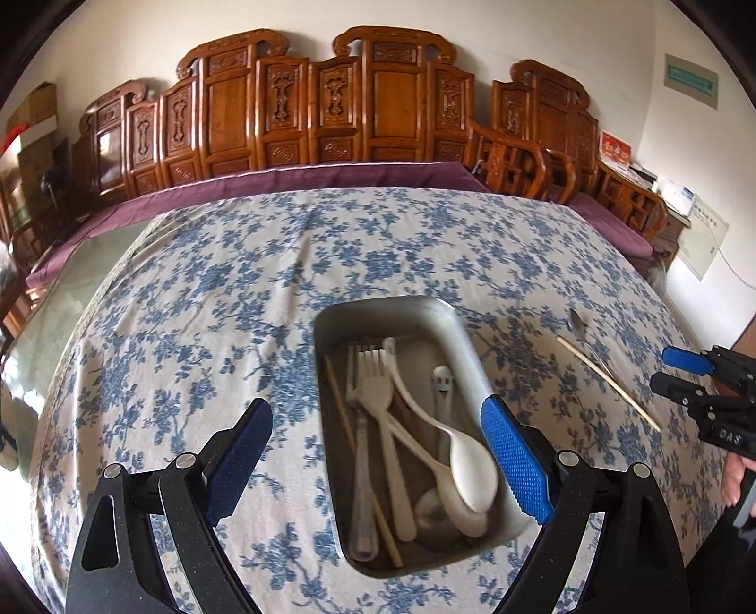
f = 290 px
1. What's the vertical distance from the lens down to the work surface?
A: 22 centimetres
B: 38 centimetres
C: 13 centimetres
A
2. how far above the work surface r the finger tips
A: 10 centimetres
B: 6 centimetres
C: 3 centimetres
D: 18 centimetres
A
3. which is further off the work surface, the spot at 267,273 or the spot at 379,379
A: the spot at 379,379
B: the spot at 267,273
A
